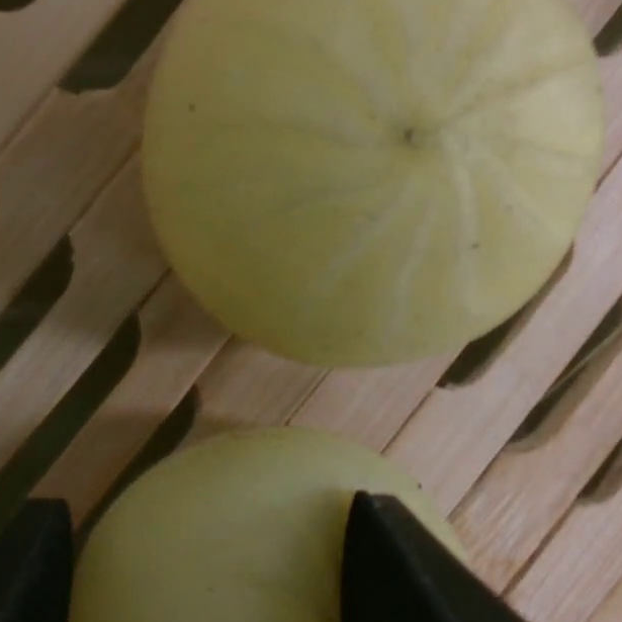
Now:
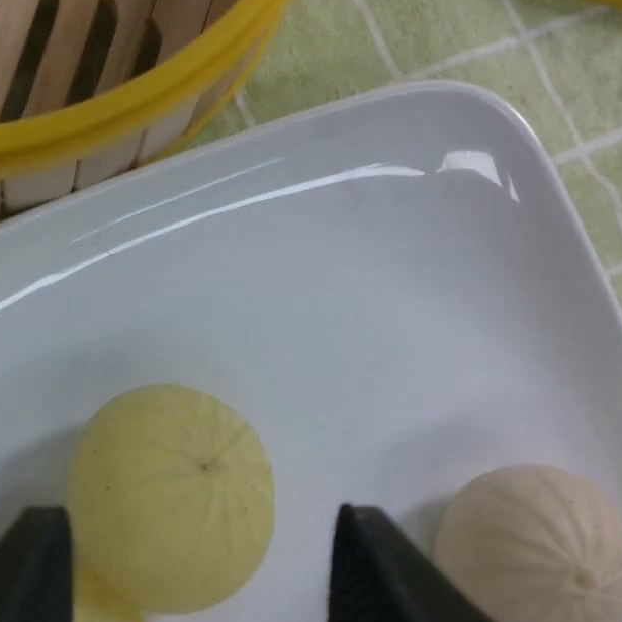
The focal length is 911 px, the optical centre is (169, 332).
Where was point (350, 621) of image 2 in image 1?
on the gripper
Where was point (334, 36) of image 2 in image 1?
out of view
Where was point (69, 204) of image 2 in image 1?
out of view
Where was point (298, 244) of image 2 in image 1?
out of view
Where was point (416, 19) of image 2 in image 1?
out of view
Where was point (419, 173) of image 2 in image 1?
out of view
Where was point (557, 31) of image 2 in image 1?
out of view
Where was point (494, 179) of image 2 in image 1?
out of view
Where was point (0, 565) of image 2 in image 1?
on the gripper
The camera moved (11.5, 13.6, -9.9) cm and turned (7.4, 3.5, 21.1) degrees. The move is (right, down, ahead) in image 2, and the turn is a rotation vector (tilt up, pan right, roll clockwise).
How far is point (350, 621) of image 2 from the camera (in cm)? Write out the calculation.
In image 1: it moves with the camera, so can't triangulate
Depth ≈ 10.5 cm
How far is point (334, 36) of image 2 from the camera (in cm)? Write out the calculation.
In image 1: out of view, so can't triangulate
Depth ≈ 27.9 cm
